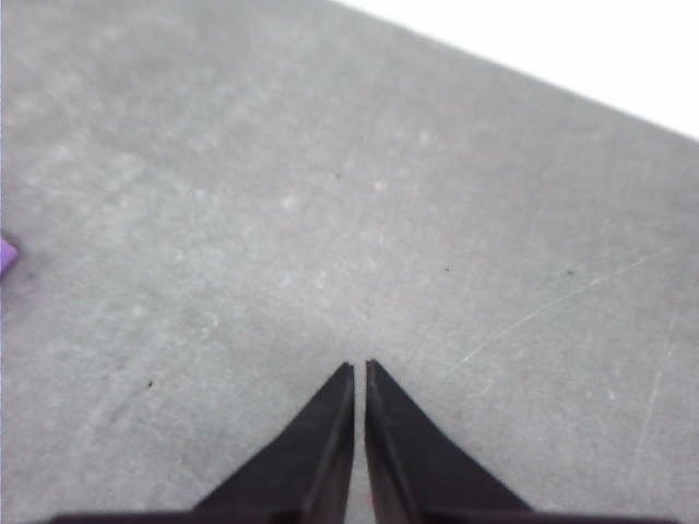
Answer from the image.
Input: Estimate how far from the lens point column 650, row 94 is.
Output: 58.7 centimetres
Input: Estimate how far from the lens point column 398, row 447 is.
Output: 8.3 centimetres
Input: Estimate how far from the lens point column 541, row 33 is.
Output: 58.6 centimetres
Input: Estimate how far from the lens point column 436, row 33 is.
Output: 63.4 centimetres
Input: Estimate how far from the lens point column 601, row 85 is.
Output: 60.1 centimetres
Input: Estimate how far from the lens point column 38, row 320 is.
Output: 33.0 centimetres
